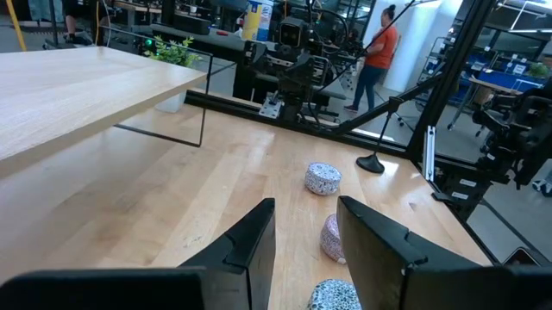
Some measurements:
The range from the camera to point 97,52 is four hundred forty-six millimetres.
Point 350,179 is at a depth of five hundred eighty-two millimetres.
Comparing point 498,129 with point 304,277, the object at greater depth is point 498,129.
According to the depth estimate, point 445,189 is seven hundred ninety-six millimetres from the camera.
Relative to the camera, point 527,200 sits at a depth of three thousand eighty-five millimetres.
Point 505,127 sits seven hundred twenty-nine millimetres from the camera.
